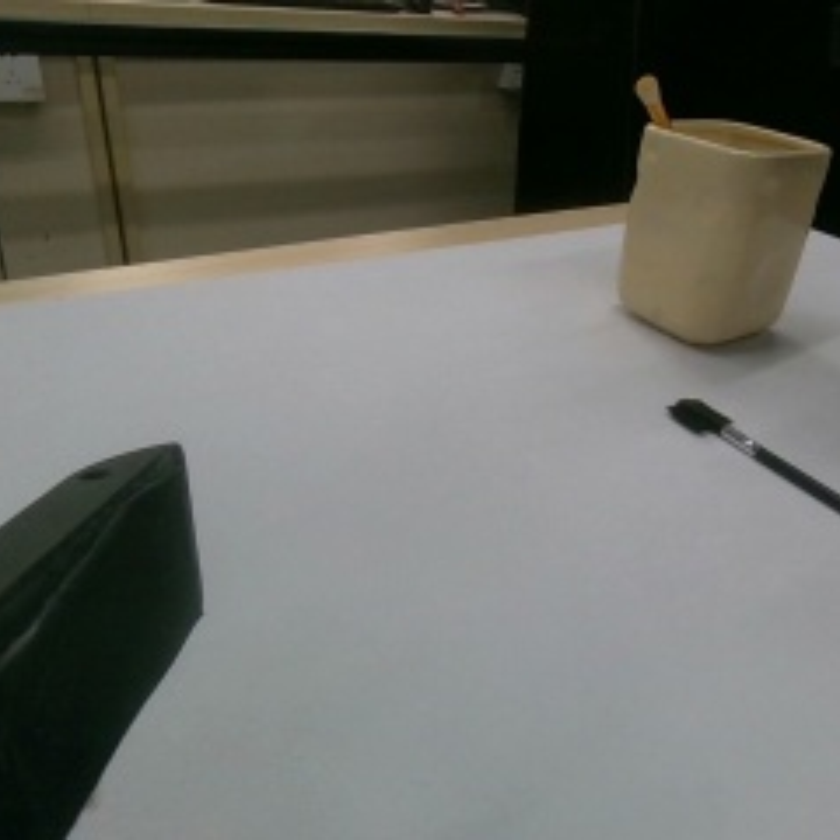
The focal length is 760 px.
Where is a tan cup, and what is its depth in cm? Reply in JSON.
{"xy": [729, 183], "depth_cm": 38.7}
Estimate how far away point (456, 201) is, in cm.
190.3
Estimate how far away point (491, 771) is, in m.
0.196
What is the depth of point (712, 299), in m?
0.418
